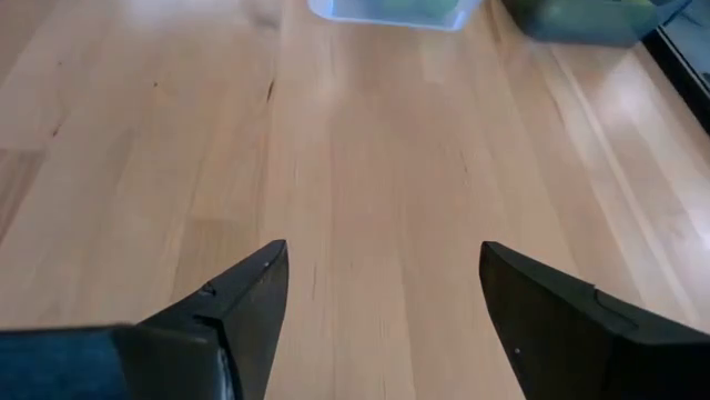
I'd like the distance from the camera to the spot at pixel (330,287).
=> 23 centimeters.
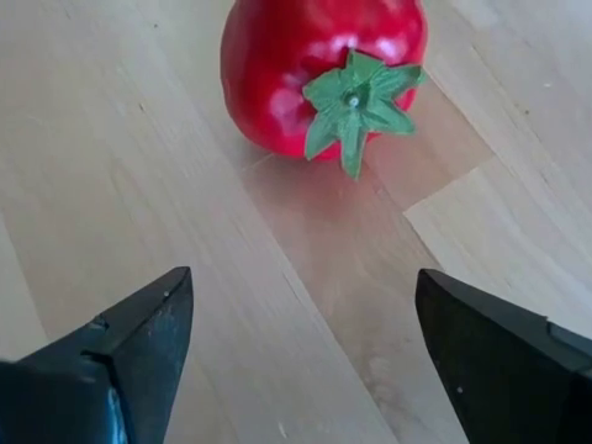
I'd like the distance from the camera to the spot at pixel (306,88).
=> 12 centimeters.
